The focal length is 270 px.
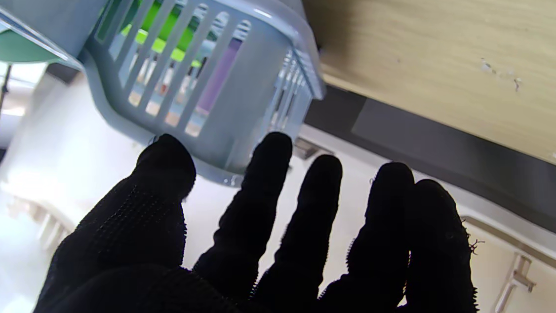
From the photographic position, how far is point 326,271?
55.9 centimetres

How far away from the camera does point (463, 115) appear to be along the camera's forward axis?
15.69 inches

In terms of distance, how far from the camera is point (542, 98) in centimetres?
26.1

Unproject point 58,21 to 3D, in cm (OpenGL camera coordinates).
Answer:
(-15.9, 9.7, -19.0)

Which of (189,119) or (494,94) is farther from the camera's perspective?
(494,94)

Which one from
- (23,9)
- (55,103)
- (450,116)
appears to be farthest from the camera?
(55,103)

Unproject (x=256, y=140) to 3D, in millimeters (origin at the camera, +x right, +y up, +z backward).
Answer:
(-19, 13, -234)

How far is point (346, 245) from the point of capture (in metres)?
0.55

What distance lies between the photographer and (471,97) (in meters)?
0.33

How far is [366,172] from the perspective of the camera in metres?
0.56

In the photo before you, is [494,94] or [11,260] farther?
[11,260]

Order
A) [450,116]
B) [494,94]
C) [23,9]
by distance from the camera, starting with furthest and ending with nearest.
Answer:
[450,116]
[494,94]
[23,9]

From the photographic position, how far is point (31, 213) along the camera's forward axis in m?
0.95

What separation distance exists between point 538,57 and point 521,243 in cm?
35.2

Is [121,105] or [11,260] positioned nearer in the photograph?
[121,105]

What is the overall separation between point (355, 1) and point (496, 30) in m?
0.11

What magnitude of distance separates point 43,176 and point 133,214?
1.15m

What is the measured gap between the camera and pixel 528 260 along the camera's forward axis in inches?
16.43

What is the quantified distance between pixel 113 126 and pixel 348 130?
1.546 ft

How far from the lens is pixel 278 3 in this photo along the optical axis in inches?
7.70

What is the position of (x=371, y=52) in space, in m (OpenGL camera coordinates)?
(0.115, 0.129, -0.341)

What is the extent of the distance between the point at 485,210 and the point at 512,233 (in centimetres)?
4.8

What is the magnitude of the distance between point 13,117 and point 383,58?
3.19 meters
